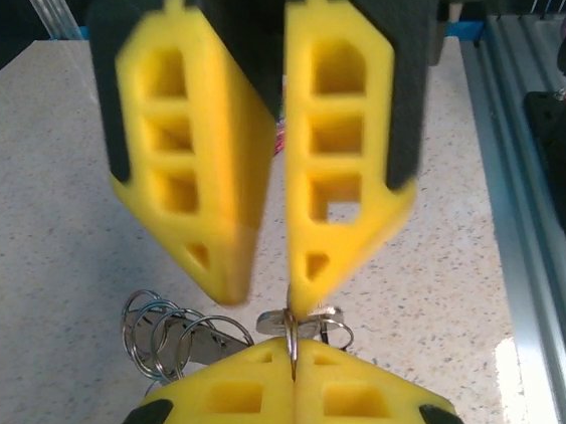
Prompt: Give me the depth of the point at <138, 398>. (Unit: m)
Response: About 0.276 m from the camera.

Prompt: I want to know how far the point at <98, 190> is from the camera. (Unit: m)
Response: Its depth is about 0.423 m.

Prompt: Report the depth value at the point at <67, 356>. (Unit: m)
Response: I'd say 0.303 m.

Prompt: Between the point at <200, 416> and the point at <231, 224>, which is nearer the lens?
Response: Should be the point at <200, 416>.

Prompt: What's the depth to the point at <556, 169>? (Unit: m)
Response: 0.361 m from the camera.

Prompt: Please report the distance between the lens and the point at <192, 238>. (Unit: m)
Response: The depth is 0.084 m.

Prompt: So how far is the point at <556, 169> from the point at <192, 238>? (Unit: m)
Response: Looks like 0.394 m.

